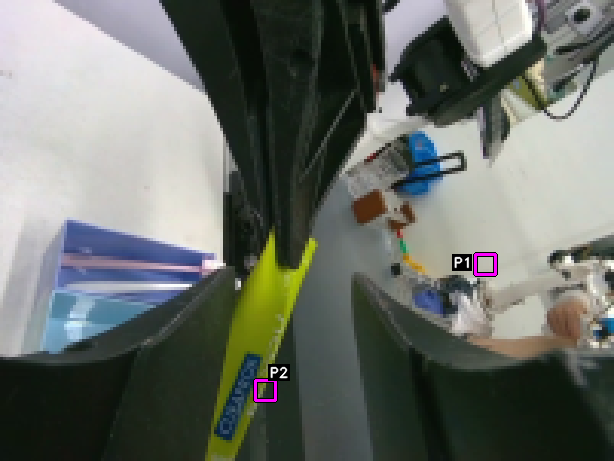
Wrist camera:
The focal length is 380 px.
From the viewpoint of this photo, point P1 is 2303mm away.
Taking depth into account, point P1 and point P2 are 2124mm apart.
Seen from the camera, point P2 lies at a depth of 528mm.
